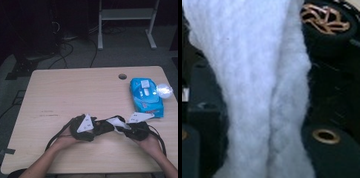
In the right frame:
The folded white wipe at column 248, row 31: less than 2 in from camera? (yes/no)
no
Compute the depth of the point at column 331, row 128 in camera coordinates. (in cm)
8 cm
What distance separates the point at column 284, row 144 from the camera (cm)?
8 cm
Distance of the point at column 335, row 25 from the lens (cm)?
9 cm
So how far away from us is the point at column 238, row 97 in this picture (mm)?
78 mm
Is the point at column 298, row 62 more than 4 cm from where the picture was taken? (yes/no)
yes
